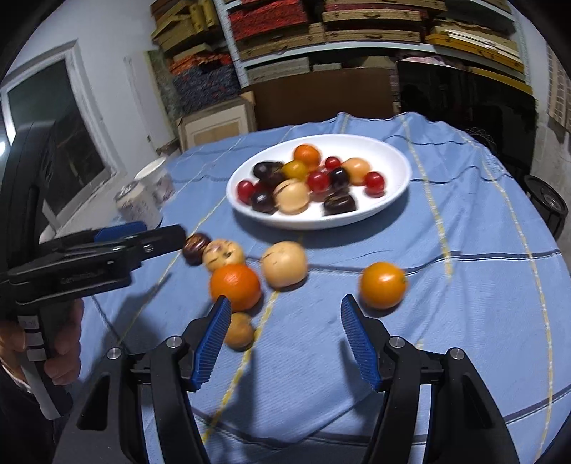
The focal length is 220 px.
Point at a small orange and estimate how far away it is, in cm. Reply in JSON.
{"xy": [236, 282], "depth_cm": 16.8}
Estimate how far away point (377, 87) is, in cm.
90.5
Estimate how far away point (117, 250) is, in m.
0.085
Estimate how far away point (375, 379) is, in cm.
6.1
